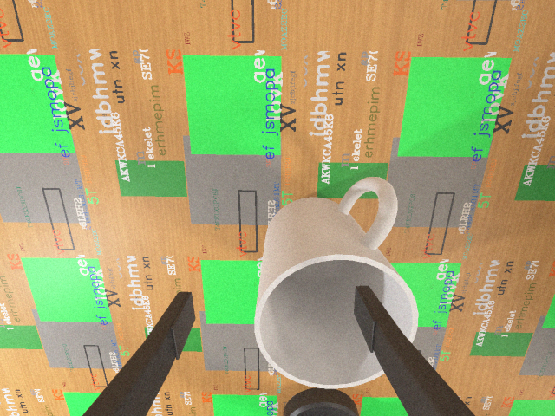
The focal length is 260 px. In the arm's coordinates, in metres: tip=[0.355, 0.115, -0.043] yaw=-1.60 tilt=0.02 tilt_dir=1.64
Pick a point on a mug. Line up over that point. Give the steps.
Mug: pixel (323, 293)
Spot straight below the gripper: (274, 281)
Offset right in the picture ≈ 0.040 m
Offset up in the picture ≈ -0.070 m
Picture right, in the arm's axes = (cos(yaw), sin(yaw)) = (cos(-1.60), sin(-1.60)) = (-0.029, -1.000)
Picture up, in the arm's axes = (-sin(yaw), cos(yaw)) = (1.000, -0.029)
Move = offset right × picture right + offset up × picture up = 0.040 × (-0.029, -1.000) + (-0.070) × (1.000, -0.029) = (-0.071, -0.038) m
New position = tip + move = (0.355, 0.115) + (-0.071, -0.038) = (0.284, 0.077) m
Length of the move = √((-0.071)² + (-0.038)²) = 0.081 m
Already lined up (within 0.02 m)? 0.081 ≥ 0.02, so no
